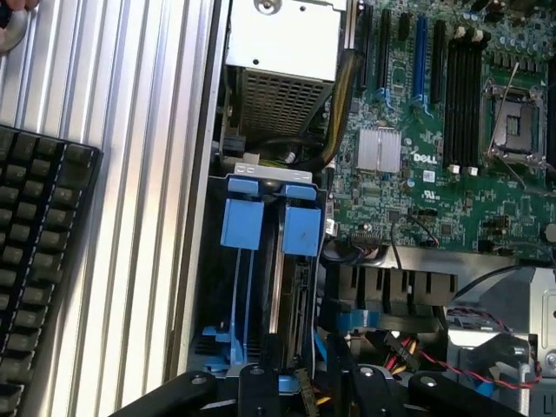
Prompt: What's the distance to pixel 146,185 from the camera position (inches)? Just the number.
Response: 13

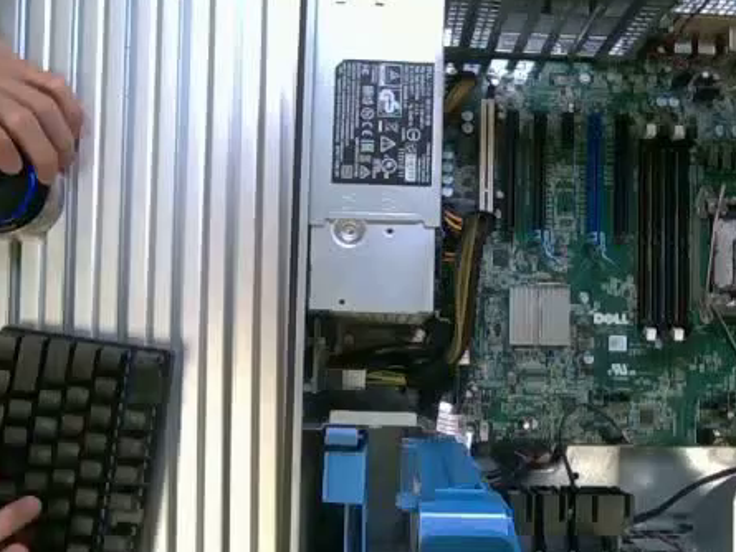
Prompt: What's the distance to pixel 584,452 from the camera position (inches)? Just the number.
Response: 18

